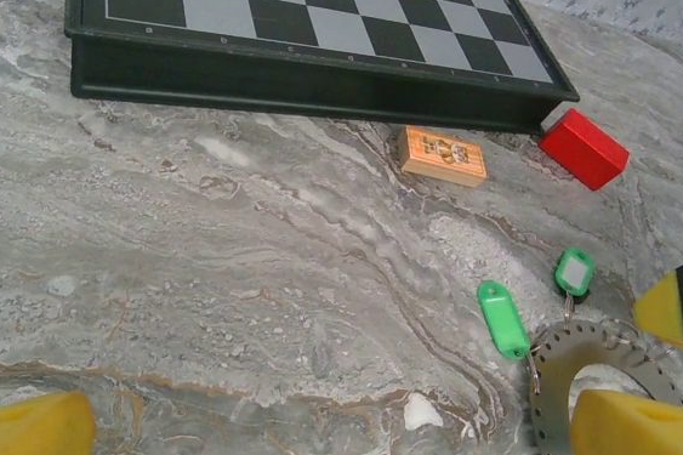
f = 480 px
**Tell me whether the jaws would still fall short of the perforated disc at pixel (580, 346) once pushed 7 centimeters along their axis. Return a boolean.**
True

**Looking at the image, how far left or right of the fingertips is the red block at pixel (575, 142)? Tell me briefly.**
Should be 19 centimeters right.

**Sideways move to line up with the perforated disc at pixel (580, 346), please. Tell me briefly.**
Estimate: 16 centimeters right.

**Does the TCP fall short of the red block at pixel (575, 142) after 45 centimeters along its heading? Return a boolean.**
False

